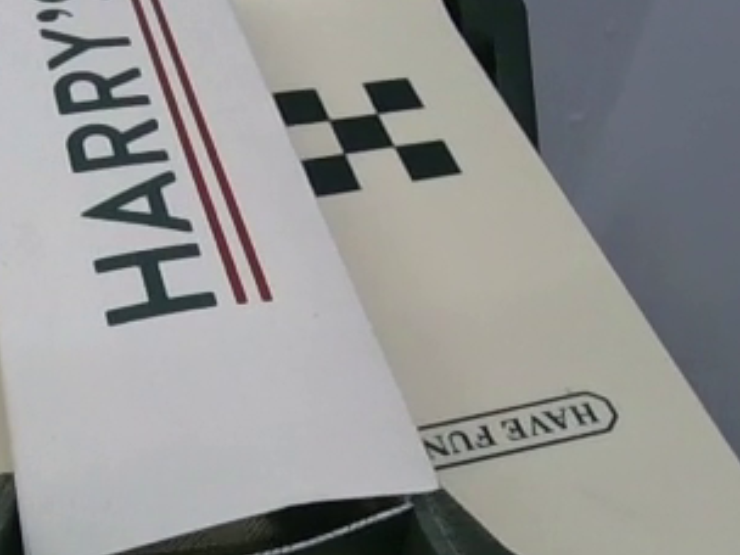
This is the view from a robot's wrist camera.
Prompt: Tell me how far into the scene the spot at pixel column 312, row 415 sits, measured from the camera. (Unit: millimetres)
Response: 138 millimetres

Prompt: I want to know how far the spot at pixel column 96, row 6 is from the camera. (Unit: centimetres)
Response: 19.9 centimetres

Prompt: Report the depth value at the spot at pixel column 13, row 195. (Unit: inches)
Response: 6.3 inches

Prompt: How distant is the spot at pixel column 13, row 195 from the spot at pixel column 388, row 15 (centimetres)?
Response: 13.8 centimetres

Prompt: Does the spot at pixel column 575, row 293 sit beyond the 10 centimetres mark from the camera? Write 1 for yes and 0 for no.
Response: 1

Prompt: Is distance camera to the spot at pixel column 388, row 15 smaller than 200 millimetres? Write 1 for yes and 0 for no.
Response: 0

